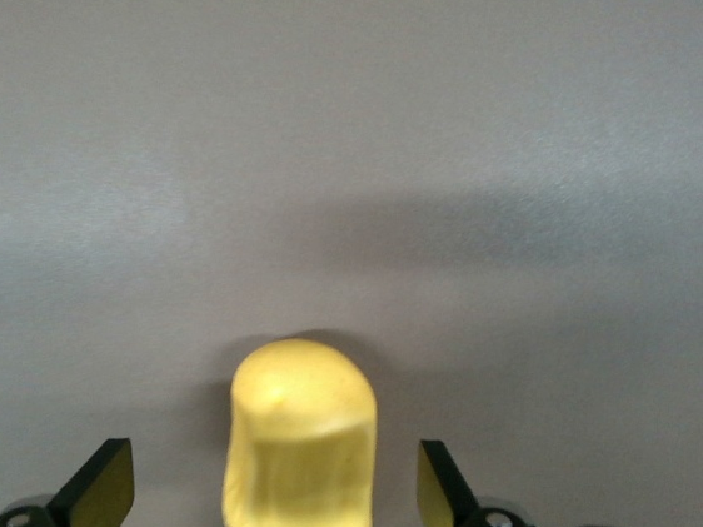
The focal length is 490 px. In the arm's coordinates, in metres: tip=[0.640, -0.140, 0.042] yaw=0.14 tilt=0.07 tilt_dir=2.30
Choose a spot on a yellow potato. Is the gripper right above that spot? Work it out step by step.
Yellow potato: pixel (300, 452)
Where the gripper would land: (276, 471)
Gap right in the picture ~ 0.009 m
Gap up in the picture ~ 0.011 m
Picture right, in the arm's axes = (cos(yaw), sin(yaw)) = (cos(0.14), sin(0.14)) = (0.990, 0.140)
Picture up, in the arm's axes = (-sin(yaw), cos(yaw)) = (-0.140, 0.990)
Move = gap right * picture right + gap up * picture up = 0.009 * (0.990, 0.140) + 0.011 * (-0.140, 0.990) = (0.007, 0.012) m
New position = tip + move = (0.640, -0.140) + (0.007, 0.012) = (0.647, -0.128) m
Length of the move = sqrt(0.007**2 + 0.012**2) = 0.014 m
Lined up (within 0.02 m)? 0.014 < 0.02, so yes
